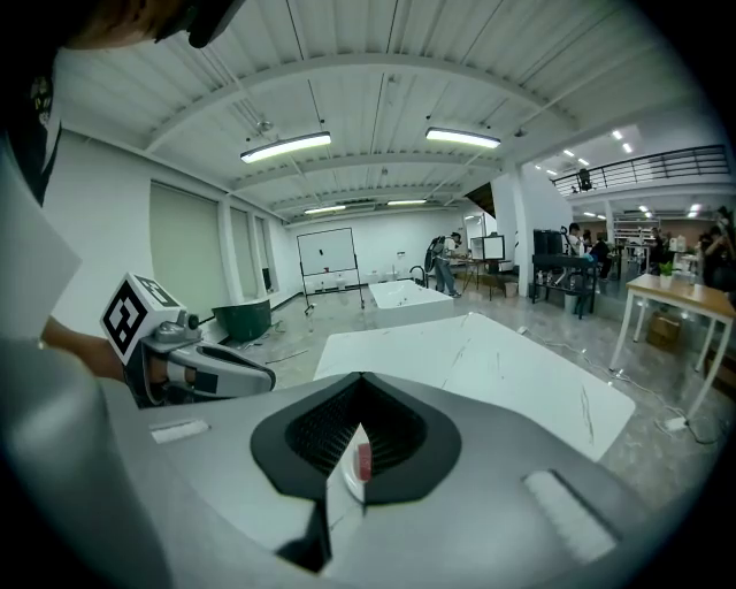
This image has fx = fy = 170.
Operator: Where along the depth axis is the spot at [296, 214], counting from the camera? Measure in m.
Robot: 4.52
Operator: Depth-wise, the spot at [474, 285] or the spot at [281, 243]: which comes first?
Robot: spot at [474, 285]
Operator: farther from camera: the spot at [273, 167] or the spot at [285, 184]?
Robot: spot at [285, 184]
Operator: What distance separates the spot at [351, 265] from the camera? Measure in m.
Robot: 3.72
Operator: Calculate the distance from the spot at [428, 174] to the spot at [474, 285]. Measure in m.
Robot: 3.07
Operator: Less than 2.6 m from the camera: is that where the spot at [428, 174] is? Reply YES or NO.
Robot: NO.
